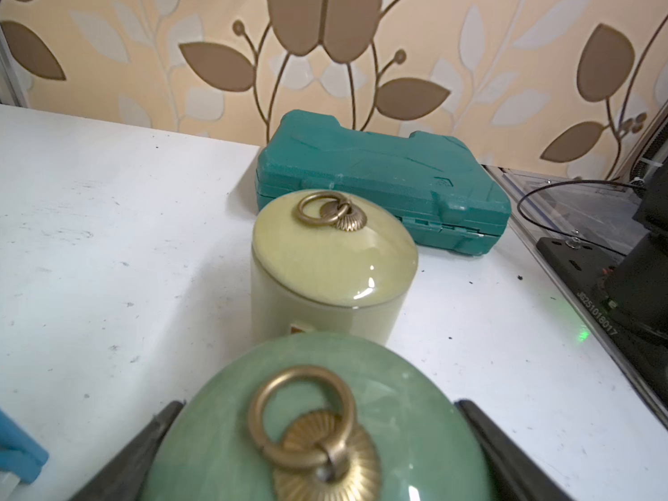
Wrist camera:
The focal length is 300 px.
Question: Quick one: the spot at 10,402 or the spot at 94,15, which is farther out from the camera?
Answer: The spot at 94,15

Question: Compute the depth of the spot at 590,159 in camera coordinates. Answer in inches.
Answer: Approximately 20.6 inches

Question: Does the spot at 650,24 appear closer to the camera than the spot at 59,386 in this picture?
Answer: No

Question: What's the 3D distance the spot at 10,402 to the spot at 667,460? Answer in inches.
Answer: Approximately 13.9 inches

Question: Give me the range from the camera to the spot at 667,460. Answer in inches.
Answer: Approximately 7.2 inches

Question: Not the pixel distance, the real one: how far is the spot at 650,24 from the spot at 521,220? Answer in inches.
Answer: Approximately 12.4 inches

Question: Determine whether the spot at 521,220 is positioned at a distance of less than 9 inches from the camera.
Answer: No

